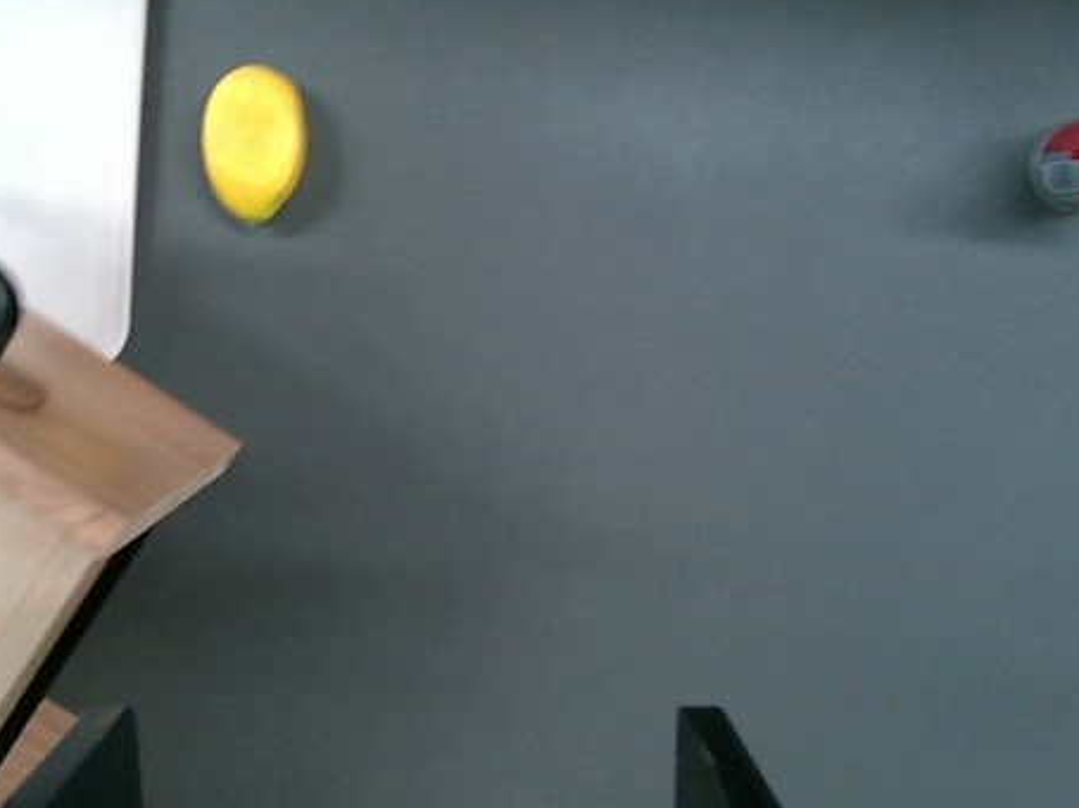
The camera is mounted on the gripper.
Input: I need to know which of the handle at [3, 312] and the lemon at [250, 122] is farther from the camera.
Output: the lemon
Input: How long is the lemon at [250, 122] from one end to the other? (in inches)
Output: 3.4 inches
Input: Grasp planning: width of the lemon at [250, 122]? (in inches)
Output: 2.2 inches
